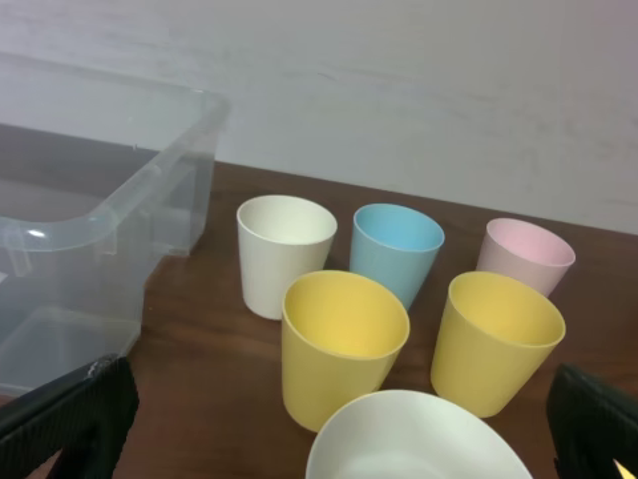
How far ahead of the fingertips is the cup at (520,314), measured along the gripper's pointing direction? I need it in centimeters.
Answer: Close to 19.0 cm.
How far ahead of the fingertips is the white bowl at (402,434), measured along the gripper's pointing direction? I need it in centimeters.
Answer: Close to 11.0 cm.
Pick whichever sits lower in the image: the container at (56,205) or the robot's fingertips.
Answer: In the image, the robot's fingertips appear lower than the container at (56,205).
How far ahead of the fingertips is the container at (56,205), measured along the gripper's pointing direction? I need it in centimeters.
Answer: Close to 31.9 cm.
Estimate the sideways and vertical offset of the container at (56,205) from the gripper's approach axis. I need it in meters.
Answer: To line the gripper up with the container at (56,205) in its own frame, it should move 0.274 m to the left and 0.074 m down.
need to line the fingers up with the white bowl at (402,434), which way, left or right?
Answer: Right, I think.
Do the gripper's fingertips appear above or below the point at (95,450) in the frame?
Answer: In the frame, the gripper's fingertips are above the point at (95,450).
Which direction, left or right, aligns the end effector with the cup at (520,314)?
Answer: The cup at (520,314)? right.
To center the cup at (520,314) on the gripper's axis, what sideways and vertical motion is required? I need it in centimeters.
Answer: To line the gripper up with the cup at (520,314) in its own frame, it should move 13.3 cm to the right and 10.9 cm down.
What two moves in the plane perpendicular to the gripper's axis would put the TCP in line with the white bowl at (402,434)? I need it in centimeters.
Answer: It's 3.9 cm to the right and 13.9 cm down.
